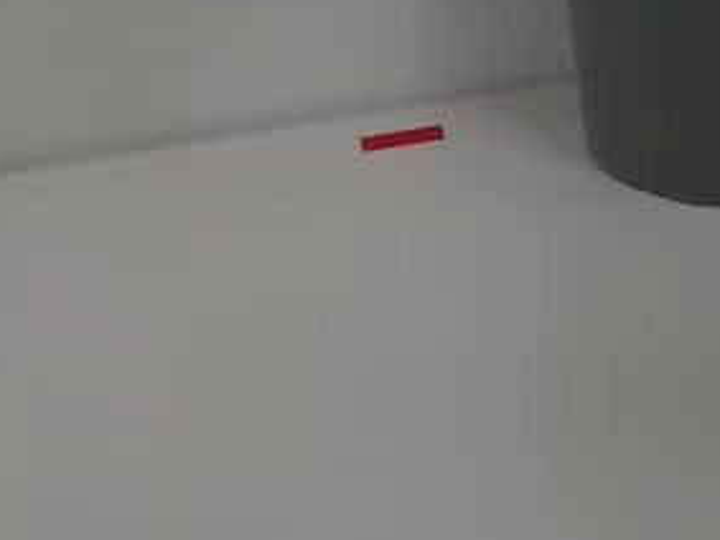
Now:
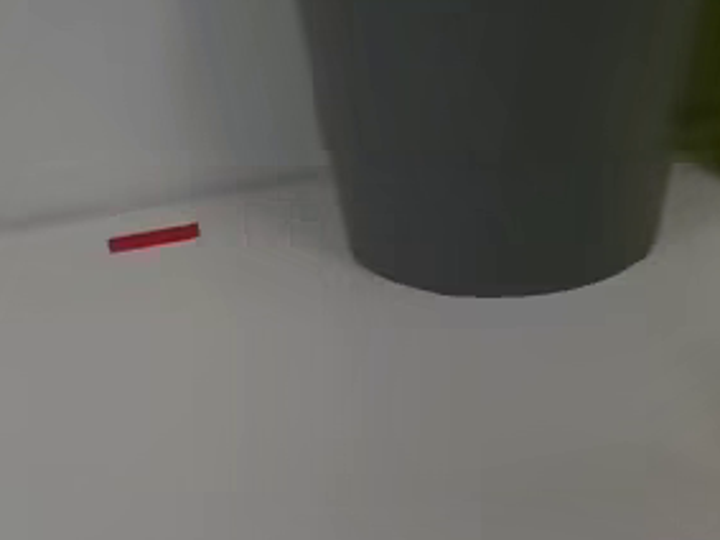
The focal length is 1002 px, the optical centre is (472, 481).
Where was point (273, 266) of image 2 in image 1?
[514, 167]
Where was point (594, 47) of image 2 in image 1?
out of view
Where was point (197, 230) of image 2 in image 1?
[441, 131]
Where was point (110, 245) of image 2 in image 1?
[362, 144]
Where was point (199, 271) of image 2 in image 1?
[445, 170]
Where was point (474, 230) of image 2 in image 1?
[716, 138]
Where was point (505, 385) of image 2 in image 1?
out of view
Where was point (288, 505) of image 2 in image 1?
[529, 391]
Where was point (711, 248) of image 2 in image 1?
out of view
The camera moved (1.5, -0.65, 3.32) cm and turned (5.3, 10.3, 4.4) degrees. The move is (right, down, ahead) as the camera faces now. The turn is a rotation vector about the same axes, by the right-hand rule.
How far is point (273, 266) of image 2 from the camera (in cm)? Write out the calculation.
Match in image 1: (514, 167)
Lens distortion: small
Corrected for the turn = (514, 167) rotated by (-5.3, -10.3, -4.4) degrees = (314, 268)
Shift in x = 314 - 273 = 41 px
Pixels from centre = 314 - 472 = -158 px
Depth = (focal length * move right - pixels from centre * move ahead) / shift = (1002 * 1.5 - (-158) * 3.32) / 41 = (1503 - (-524.56)) / 41 = 2027.56 / 41 = 49.5 cm
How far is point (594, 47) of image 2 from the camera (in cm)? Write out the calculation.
Match in image 1: out of view, so can't triangulate
Depth by eye ≈ 37.9 cm
